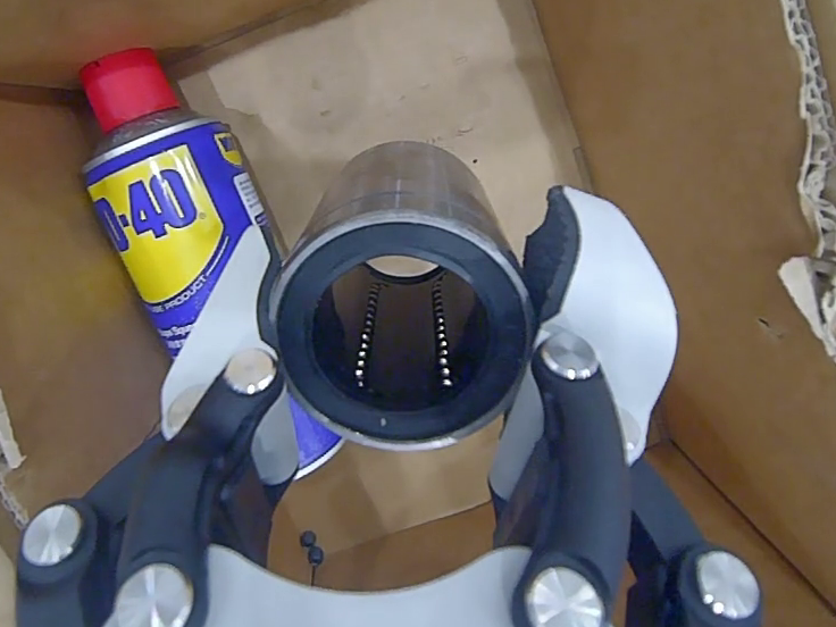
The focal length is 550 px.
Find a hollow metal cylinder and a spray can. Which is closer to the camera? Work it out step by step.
Hollow metal cylinder: at (399, 302), depth ≈ 14.0 cm
Spray can: at (167, 177), depth ≈ 21.2 cm
Compare the depths: 14.0 < 21.2
Answer: hollow metal cylinder
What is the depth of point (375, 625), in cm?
5.6
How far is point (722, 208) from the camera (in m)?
0.170
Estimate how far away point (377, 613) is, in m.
0.057
